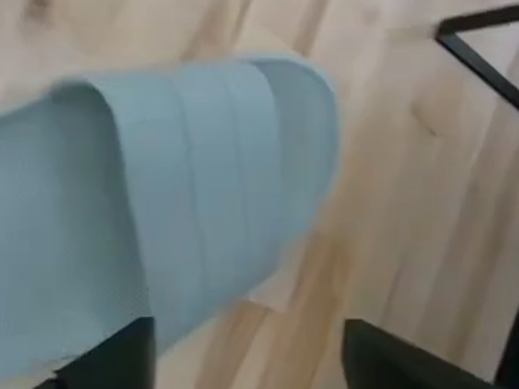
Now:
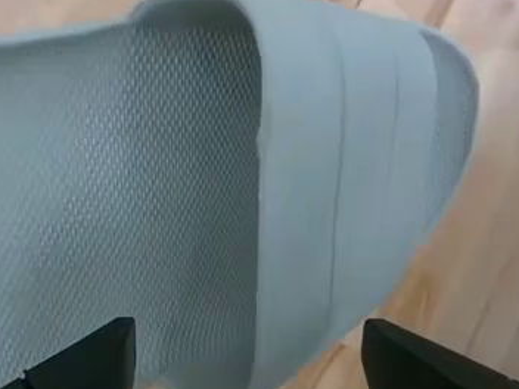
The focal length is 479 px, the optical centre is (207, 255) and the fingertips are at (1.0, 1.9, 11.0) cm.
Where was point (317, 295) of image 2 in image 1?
[197, 285]
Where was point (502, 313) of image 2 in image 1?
[418, 266]
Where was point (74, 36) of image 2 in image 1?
[6, 115]
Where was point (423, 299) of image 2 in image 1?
[338, 262]
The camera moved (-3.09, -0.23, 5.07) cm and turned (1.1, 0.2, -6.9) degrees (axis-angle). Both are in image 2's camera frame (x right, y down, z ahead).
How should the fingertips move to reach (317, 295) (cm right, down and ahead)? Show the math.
Same point in image 1: (197, 285)
Lens distortion: small
Corrected for the turn = (197, 285) rotated by (-1.1, -0.2, 6.9) degrees = (191, 293)
Disparity in x = 191 − 317 = -126 px
Pixels from centre = 191 − 207 = -16 px
Depth = (focal length × move right − pixels from centre × move ahead) / disparity = (479 × (-3.09) − (-16) × 5.07) / (-126) = (-1480.11 − (-81.12)) / (-126) = -1398.99 / (-126) = 11.1 cm
Right of the camera = (x − centre x) × depth / focal length = (317 − 207) × 11.1 / 479 = 2.5 cm
Down from the camera = (y − centre y) × depth / focal length = (295 − 255) × 11.1 / 479 = 0.9 cm
From the fingertips = (right, down, depth) − fingertips = (2.5, 0.9, 11.1) − (1.0, 1.9, 11.0) = (1.5, -1.0, 0.1) cm
Between the fingers? yes
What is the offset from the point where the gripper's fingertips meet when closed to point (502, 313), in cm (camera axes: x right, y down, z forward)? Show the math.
Same point in image 1: (418, 266)
Lens distortion: small
Corrected for the turn = (418, 266) rotated by (-1.1, -0.2, 6.9) degrees = (413, 300)
Disparity in x = 413 − 502 = -89 px
Pixels from centre = 413 − 207 = 206 px
Depth = (focal length × move right − pixels from centre × move ahead) / disparity = (479 × (-3.09) − 206 × 5.07) / (-89) = (-1480.11 − 1044.42) / (-89) = -2524.53 / (-89) = 28.4 cm
Right of the camera ≈ 17.7 cm
Down from the camera ≈ 3.5 cm
From the fingertips = (right, down, depth) − fingertips = (17.7, 3.5, 28.4) − (1.0, 1.9, 11.0) = (16.7, 1.6, 17.4) cm
Between the fingers? no
